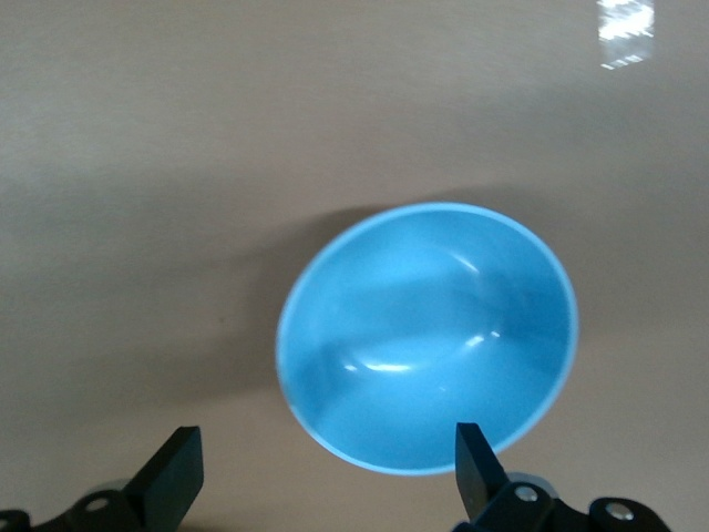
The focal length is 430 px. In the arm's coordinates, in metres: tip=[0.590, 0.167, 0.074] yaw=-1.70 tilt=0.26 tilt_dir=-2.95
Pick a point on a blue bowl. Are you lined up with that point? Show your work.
Blue bowl: pixel (432, 318)
Going straight down, the gripper lands at: (328, 359)
Gap right in the picture ≈ 0.057 m
Gap up in the picture ≈ 0.011 m
Picture right, in the arm's axes = (cos(yaw), sin(yaw)) = (cos(-1.70), sin(-1.70)) = (-0.129, -0.992)
Picture up, in the arm's axes = (-sin(yaw), cos(yaw)) = (0.992, -0.129)
Move = gap right * picture right + gap up * picture up = 0.057 * (-0.129, -0.992) + 0.011 * (0.992, -0.129) = (0.004, -0.058) m
Goal = tip + move = (0.590, 0.167) + (0.004, -0.058) = (0.594, 0.109) m
Length of the move = sqrt(0.004^2 + (-0.058)^2) = 0.058 m
Lined up (within 0.02 m)? 0.058 >= 0.02, so no
